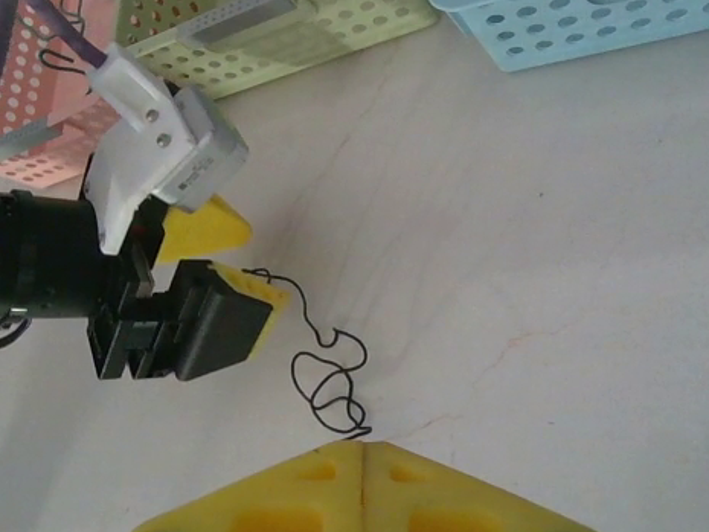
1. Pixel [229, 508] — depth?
7.1 centimetres.
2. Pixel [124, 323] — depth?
26.4 centimetres.
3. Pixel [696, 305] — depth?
25.3 centimetres.
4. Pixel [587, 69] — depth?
30.3 centimetres.
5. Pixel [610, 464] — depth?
25.6 centimetres.
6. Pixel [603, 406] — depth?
26.3 centimetres.
